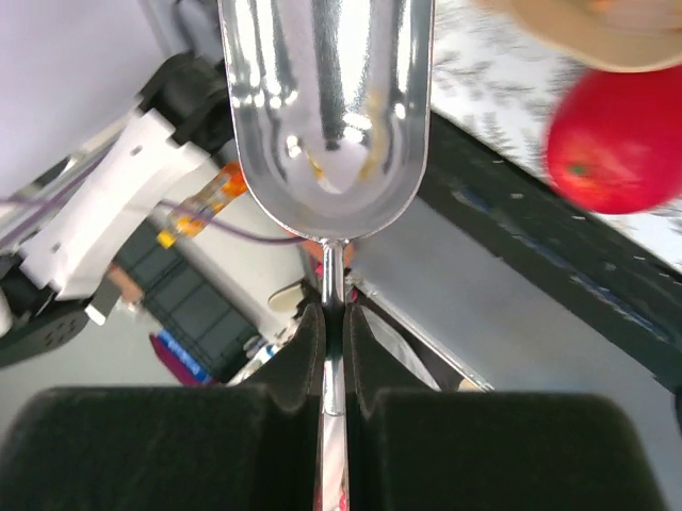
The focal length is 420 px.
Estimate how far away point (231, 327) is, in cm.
226.7
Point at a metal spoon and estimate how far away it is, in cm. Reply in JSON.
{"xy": [330, 75], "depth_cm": 10.3}
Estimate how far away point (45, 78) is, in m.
0.576
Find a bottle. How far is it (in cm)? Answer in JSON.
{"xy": [185, 223], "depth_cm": 80.3}
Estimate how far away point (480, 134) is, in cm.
33.1
